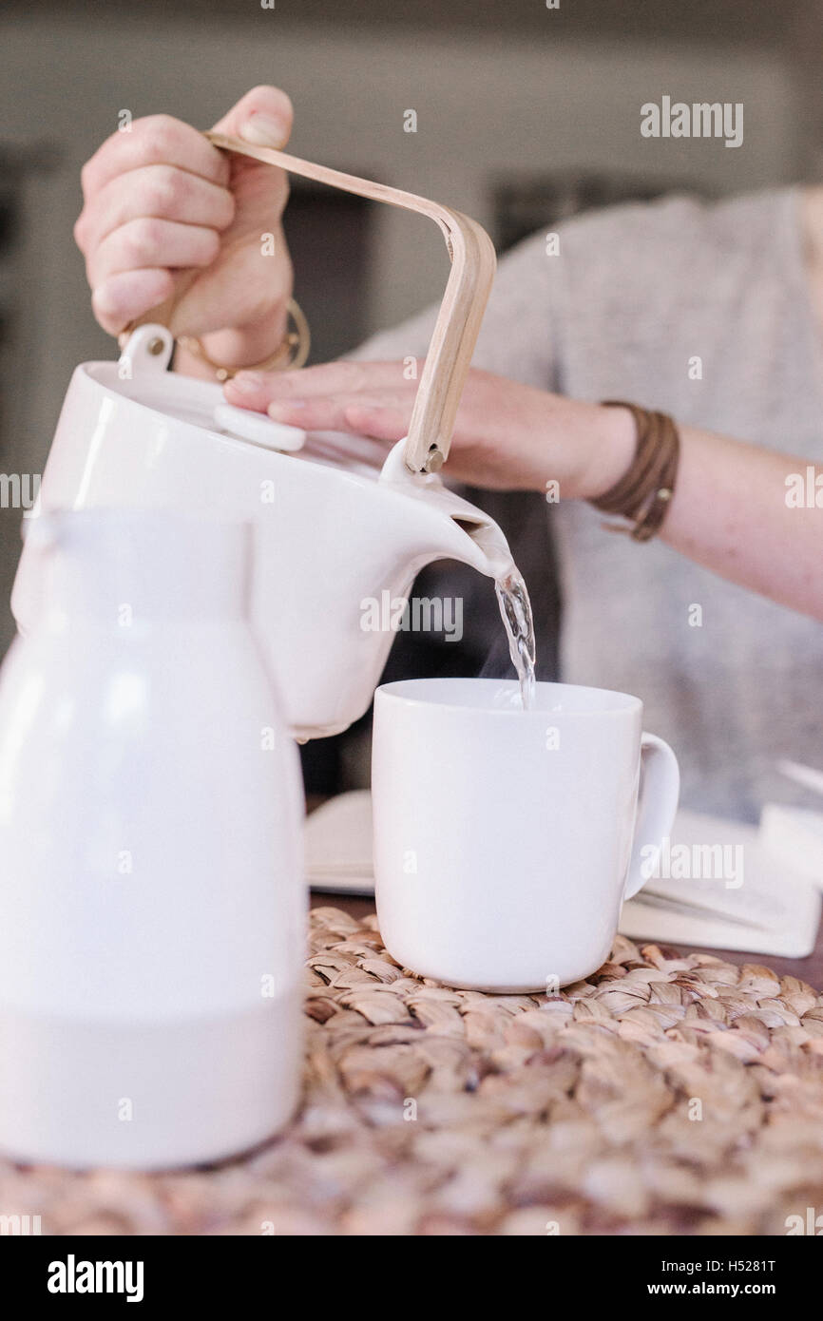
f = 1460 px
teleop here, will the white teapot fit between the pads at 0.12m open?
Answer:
no
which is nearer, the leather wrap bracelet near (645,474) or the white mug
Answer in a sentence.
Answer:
I'd say the white mug.
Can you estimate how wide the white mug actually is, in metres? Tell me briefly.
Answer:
roughly 0.092m
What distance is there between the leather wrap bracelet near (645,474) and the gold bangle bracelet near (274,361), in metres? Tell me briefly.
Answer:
Straight line: 0.194m.
